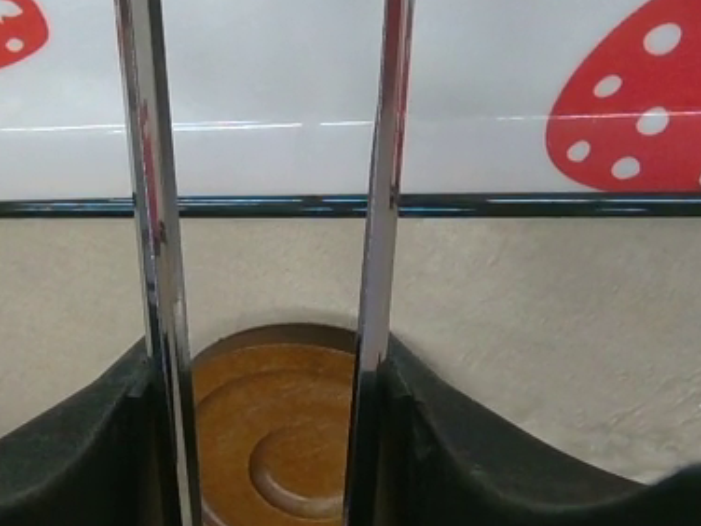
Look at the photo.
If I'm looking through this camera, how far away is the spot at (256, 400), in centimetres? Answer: The depth is 23.5 centimetres.
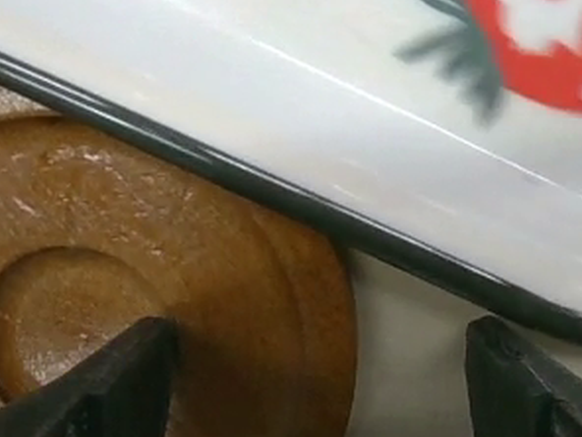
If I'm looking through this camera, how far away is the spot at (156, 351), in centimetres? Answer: The depth is 13.1 centimetres.
